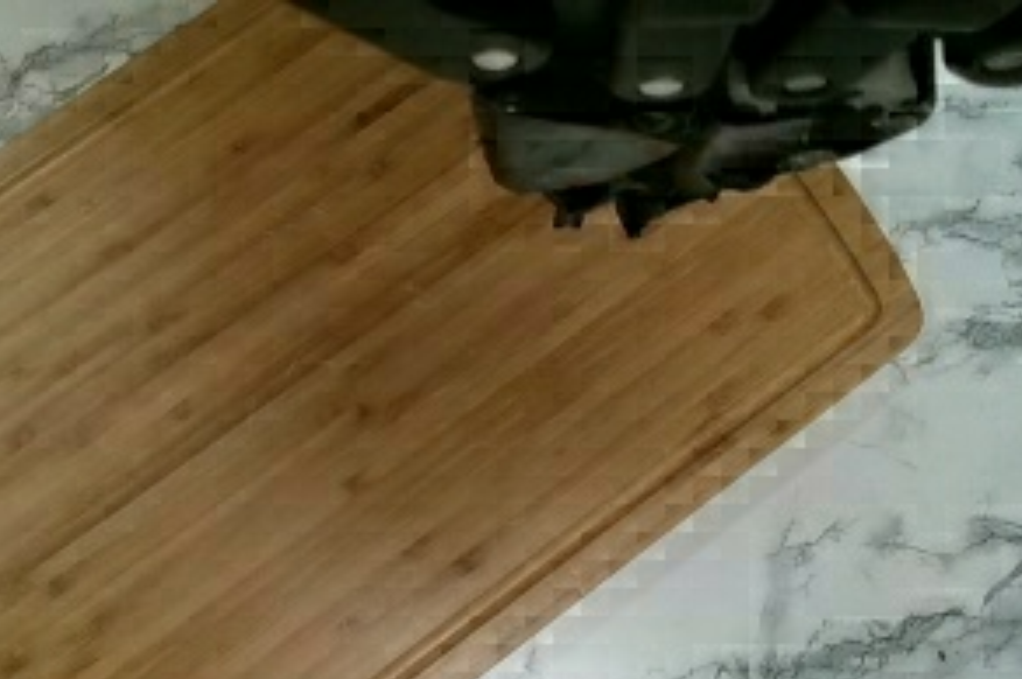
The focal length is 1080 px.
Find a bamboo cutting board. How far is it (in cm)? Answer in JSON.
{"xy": [323, 456], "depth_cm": 42.7}
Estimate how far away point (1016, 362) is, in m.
0.45
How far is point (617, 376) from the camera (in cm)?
43.0
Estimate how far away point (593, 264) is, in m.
0.44
